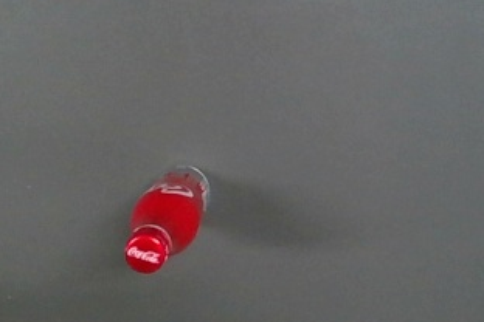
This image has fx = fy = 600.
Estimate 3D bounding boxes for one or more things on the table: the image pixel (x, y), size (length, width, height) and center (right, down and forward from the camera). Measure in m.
1. red coca-cola bottle: [166, 219]; [0.047, 0.044, 0.184]; [-0.054, 0.037, 0.483] m

